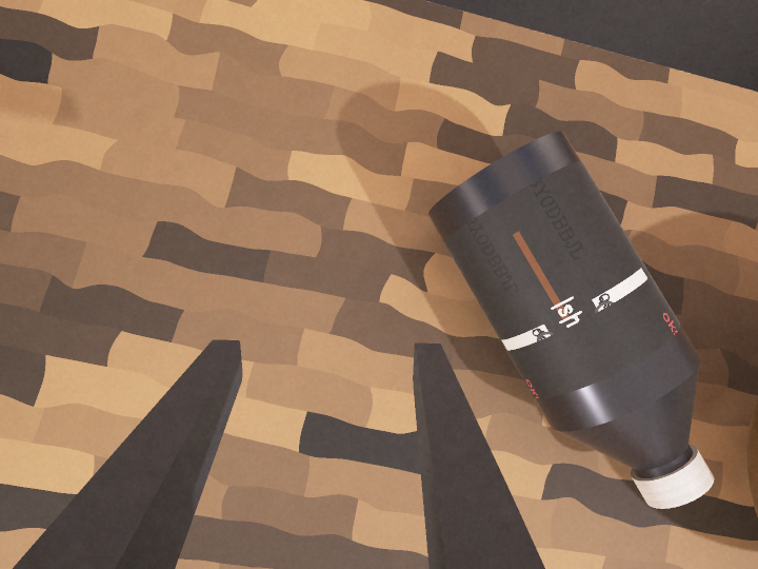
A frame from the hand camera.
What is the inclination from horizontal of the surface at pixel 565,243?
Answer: 9 deg
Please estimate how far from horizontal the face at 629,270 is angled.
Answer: 24 deg
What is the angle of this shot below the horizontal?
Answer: 79 deg
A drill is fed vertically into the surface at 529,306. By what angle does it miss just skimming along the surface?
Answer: 40 deg
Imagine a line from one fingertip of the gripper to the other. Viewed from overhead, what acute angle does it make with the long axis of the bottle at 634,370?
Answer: 60 deg
